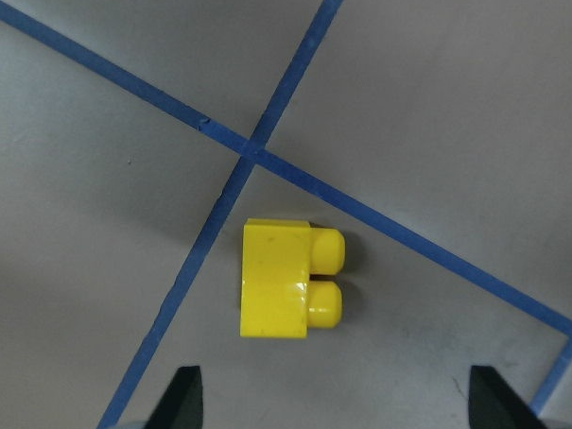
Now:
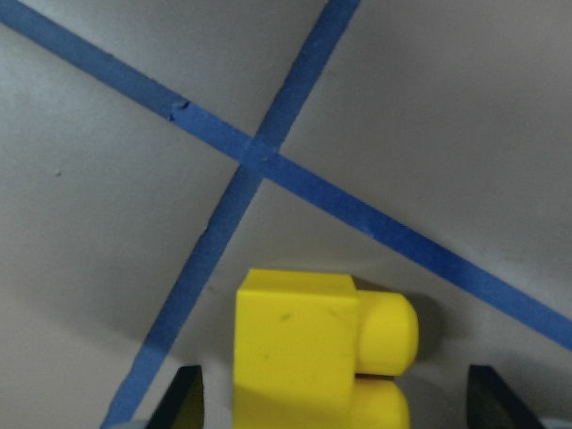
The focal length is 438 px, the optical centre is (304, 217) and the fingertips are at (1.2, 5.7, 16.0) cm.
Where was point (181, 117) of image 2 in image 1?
[205, 128]
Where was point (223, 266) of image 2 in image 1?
[231, 218]
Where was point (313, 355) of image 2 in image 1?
[286, 260]
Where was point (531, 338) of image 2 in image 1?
[415, 257]
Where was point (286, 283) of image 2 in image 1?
[270, 223]
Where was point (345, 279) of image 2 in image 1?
[304, 222]
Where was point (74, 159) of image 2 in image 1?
[139, 153]
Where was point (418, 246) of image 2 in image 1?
[347, 203]
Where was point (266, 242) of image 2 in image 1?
[257, 202]
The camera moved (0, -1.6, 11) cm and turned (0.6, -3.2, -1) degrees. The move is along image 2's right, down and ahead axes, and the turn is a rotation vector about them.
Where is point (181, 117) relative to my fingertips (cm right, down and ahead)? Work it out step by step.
Same point in image 1: (205, 128)
Lens distortion: small
Without the rotation = (205, 128) rotated by (-0.6, 3.2, 1) degrees = (232, 132)
Parallax in x = 232 - 181 = 51 px
Pixels from centre = 232 - 304 = -72 px
Depth = (focal length * move right - pixels from centre * move ahead) / parallax = (438 * 0 - (-72) * 11) / 51 = (0 - (-792)) / 51 = 792 / 51 = 15.5 cm
Right of the camera = (x - centre x) * depth / focal length = (181 - 304) * 15.5 / 438 = -4.4 cm
Down from the camera = (y - centre y) * depth / focal length = (117 - 217) * 15.5 / 438 = -3.5 cm
Offset = (right, down, depth) - fingertips = (-4.4, -3.5, 15.5) - (1.2, 5.7, 16.0) = (-5.6, -9.2, -0.5) cm
Between the fingers? no
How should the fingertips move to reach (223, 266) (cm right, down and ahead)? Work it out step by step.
Same point in image 1: (231, 218)
Lens distortion: small
Without the rotation = (231, 218) rotated by (-0.6, 3.2, 1) degrees = (256, 222)
Parallax in y = 222 - 266 = -44 px
Pixels from centre = 222 - 217 = 5 px
Depth = (focal length * move down - pixels from centre * move ahead) / parallax = (438 * (-1.6) - 5 * 11) / (-44) = (-700.8 - 55) / (-44) = -755.8 / (-44) = 17.2 cm
Right of the camera = (x - centre x) * depth / focal length = (223 - 304) * 17.2 / 438 = -3.2 cm
Down from the camera = (y - centre y) * depth / focal length = (266 - 217) * 17.2 / 438 = 1.9 cm
Offset = (right, down, depth) - fingertips = (-3.2, 1.9, 17.2) - (1.2, 5.7, 16.0) = (-4.4, -3.8, 1.2) cm
Between the fingers? no
